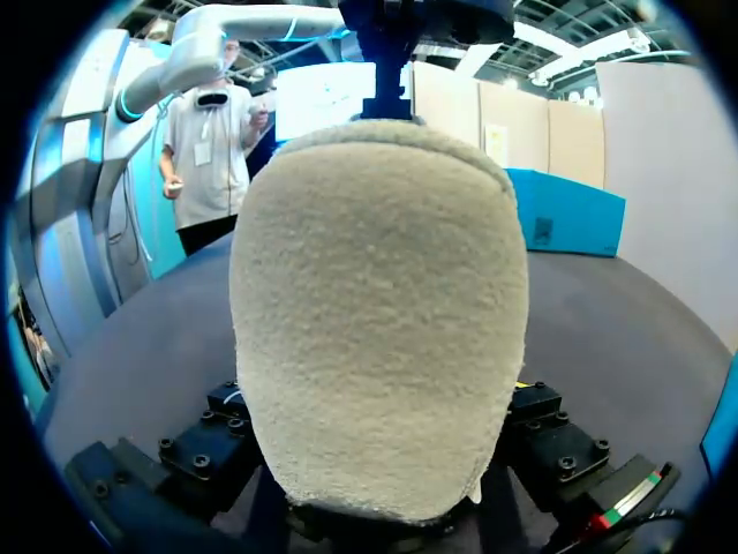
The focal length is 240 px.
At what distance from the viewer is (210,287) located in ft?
0.835

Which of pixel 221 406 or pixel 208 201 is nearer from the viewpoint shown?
pixel 221 406

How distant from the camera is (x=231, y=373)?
0.138m

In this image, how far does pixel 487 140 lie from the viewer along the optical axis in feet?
5.936

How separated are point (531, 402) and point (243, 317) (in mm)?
87

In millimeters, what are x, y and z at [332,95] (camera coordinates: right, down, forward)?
(-398, -1422, 1396)

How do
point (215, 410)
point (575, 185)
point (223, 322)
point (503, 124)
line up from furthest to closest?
point (503, 124), point (575, 185), point (223, 322), point (215, 410)

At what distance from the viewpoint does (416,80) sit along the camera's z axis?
1426mm

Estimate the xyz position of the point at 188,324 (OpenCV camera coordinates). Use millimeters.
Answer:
(-197, 41, 182)

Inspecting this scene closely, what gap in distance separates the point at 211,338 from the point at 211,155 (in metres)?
0.994

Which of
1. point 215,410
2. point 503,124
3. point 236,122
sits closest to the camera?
point 215,410

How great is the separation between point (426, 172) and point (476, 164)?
14 mm

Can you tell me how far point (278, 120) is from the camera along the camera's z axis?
57.03 inches

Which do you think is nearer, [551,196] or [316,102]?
[551,196]

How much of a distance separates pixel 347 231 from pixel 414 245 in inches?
0.48

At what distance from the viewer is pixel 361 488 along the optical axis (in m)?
0.043

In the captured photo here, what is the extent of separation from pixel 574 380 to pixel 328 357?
17.4 cm

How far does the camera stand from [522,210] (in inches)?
14.22

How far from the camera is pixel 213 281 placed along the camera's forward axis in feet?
0.893

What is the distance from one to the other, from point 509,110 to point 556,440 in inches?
102.65

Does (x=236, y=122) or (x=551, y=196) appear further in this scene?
(x=236, y=122)

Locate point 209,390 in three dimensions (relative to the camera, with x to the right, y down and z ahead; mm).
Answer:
(-119, 72, 120)

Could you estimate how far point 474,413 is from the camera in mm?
46
